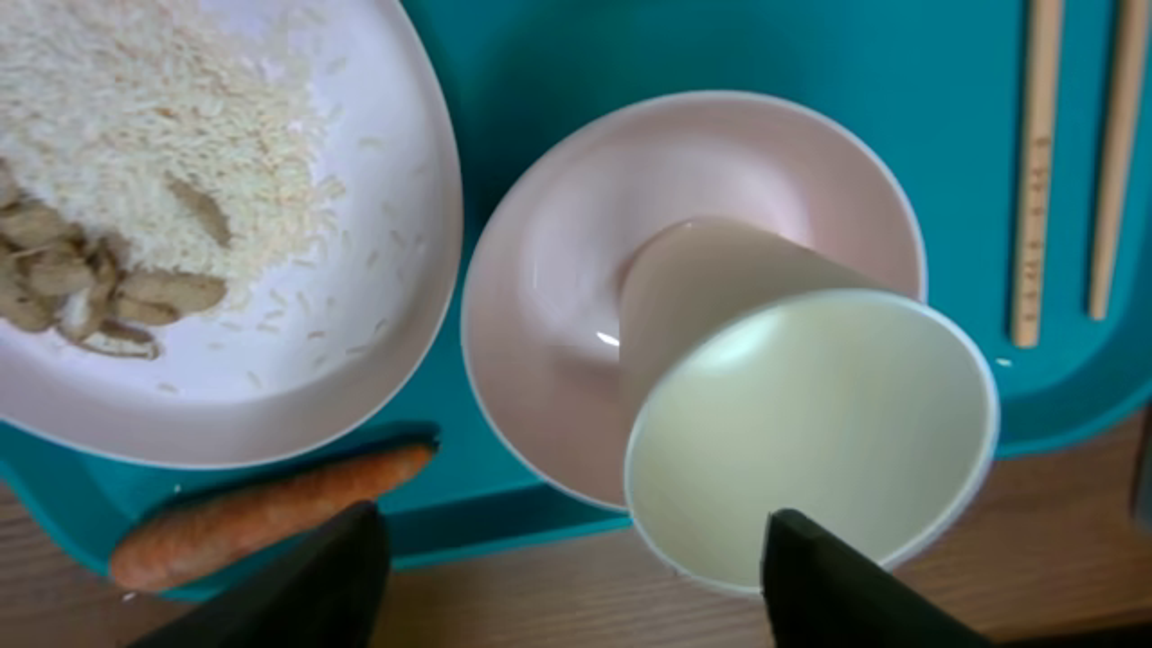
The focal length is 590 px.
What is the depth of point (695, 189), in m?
0.180
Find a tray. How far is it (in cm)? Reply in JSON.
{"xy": [902, 65], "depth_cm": 16.8}
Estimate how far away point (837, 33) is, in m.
0.164
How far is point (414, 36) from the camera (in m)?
0.141
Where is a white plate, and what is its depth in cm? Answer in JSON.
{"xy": [261, 386], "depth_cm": 20.3}
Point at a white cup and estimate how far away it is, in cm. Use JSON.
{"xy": [810, 387], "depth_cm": 16.4}
